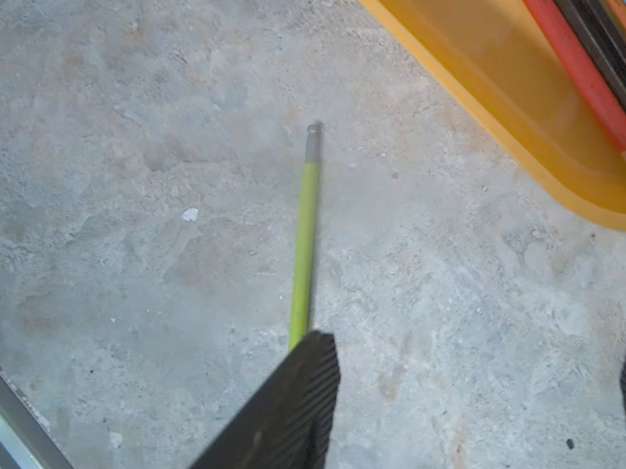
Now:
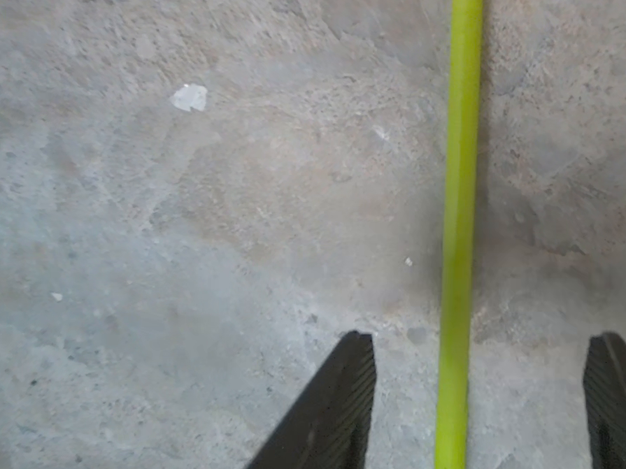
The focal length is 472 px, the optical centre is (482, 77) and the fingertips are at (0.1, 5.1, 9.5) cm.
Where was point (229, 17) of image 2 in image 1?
[212, 176]
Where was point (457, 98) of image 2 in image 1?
[305, 212]
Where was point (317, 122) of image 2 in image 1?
[244, 225]
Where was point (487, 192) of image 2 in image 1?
[319, 259]
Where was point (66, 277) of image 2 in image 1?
[119, 309]
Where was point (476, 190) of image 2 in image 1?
[314, 258]
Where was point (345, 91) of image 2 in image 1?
[258, 209]
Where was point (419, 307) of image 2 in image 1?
[284, 323]
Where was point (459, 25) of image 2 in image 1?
[307, 177]
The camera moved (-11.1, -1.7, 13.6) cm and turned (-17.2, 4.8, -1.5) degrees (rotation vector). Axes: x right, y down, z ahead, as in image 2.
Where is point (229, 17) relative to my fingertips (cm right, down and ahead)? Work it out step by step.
Match in image 1: (212, 176)
Lens distortion: small
With the camera's turn undone = (212, 176) rotated by (17.2, -4.8, 1.5) degrees = (161, 26)
Disparity in x = 161 − 229 = -68 px
Pixels from centre = 161 − 482 = -321 px
Depth = (focal length × move right − pixels from centre × move ahead) / disparity = (472 × (-11.1) − (-321) × 13.6) / (-68) = (-5239.2 − (-4365.6)) / (-68) = -873.6 / (-68) = 12.8 cm
Right of the camera = (x − centre x) × depth / focal length = (229 − 482) × 12.8 / 472 = -6.9 cm
Down from the camera = (y − centre y) × depth / focal length = (17 − 77) × 12.8 / 472 = -1.6 cm
Offset = (right, down, depth) − fingertips = (-6.9, -1.6, 12.8) − (0.1, 5.1, 9.5) = (-7.0, -6.7, 3.3) cm
Between the fingers? no
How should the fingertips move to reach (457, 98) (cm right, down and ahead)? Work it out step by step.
Match in image 1: (305, 212)
Lens distortion: small
With the camera's turn undone = (305, 212) rotated by (17.2, -4.8, 1.5) degrees = (264, 64)
Disparity in x = 264 − 457 = -193 px
Pixels from centre = 264 − 482 = -218 px
Depth = (focal length × move right − pixels from centre × move ahead) / disparity = (472 × (-11.1) − (-218) × 13.6) / (-193) = (-5239.2 − (-2964.8)) / (-193) = -2274.4 / (-193) = 11.8 cm
Right of the camera = (x − centre x) × depth / focal length = (457 − 482) × 11.8 / 472 = -0.6 cm
Down from the camera = (y − centre y) × depth / focal length = (98 − 77) × 11.8 / 472 = 0.5 cm
Offset = (right, down, depth) − fingertips = (-0.6, 0.5, 11.8) − (0.1, 5.1, 9.5) = (-0.7, -4.6, 2.3) cm
Between the fingers? no
